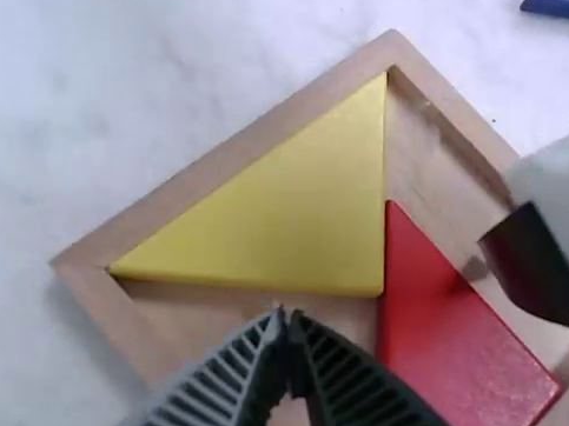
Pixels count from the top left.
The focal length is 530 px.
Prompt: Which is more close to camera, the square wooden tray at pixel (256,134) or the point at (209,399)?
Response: The point at (209,399).

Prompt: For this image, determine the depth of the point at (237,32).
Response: Roughly 15.6 cm.

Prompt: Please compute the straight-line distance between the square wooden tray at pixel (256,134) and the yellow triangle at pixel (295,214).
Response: Roughly 2.5 cm.

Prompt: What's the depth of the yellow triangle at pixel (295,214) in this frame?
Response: Roughly 14.2 cm.

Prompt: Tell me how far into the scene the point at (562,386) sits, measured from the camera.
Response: Roughly 14.3 cm.

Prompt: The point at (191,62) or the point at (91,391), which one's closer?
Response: The point at (91,391).

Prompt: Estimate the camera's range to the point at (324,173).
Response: Roughly 14.7 cm.

